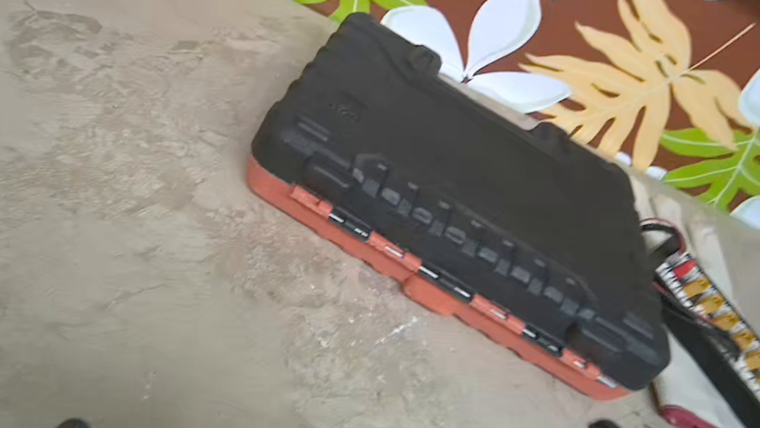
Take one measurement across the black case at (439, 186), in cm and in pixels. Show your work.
Physical size ~ 25.8 cm
Opposite edges: (285, 91), (664, 324)
Apparent size = sqrt((664 - 285)**2 + (324 - 91)**2) = 445 px
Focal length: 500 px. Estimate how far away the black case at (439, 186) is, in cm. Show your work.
Distance = focal length * physical size / apparent size = 500 * 25.8 / 445 = 29.0 cm
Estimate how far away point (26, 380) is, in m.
0.198
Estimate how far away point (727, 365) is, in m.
0.345
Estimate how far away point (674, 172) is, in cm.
61.0
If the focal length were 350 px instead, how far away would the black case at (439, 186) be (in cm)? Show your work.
Distance = focal length * physical size / apparent size = 350 * 25.8 / 445 = 20.3 cm
